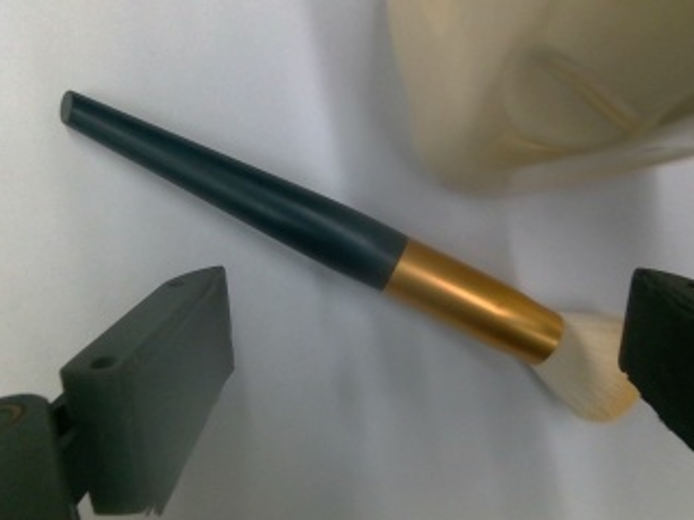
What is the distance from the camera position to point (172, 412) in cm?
7.4

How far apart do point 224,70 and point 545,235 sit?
10.4 cm

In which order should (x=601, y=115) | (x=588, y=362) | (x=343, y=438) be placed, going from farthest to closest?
(x=343, y=438) → (x=588, y=362) → (x=601, y=115)

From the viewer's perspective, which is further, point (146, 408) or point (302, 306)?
point (302, 306)

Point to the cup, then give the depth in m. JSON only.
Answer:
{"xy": [617, 87], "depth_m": 0.051}

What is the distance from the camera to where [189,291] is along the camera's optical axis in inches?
3.40

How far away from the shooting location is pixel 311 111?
0.440 ft

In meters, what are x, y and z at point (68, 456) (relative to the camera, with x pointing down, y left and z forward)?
(0.025, 0.036, 0.063)

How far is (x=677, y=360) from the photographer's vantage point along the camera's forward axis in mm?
76

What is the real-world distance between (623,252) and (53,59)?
6.75 inches

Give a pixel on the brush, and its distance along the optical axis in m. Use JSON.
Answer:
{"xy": [283, 213], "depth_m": 0.121}

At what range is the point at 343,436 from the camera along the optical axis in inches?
5.33

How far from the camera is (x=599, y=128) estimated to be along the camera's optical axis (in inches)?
2.44

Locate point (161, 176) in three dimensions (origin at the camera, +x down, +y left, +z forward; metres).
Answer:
(-0.022, 0.048, 0.127)

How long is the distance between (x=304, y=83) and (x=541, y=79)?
0.088m

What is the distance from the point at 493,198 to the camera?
0.449 feet

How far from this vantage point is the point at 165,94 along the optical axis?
0.435ft

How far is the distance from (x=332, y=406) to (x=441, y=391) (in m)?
0.032

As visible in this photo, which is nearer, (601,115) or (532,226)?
(601,115)
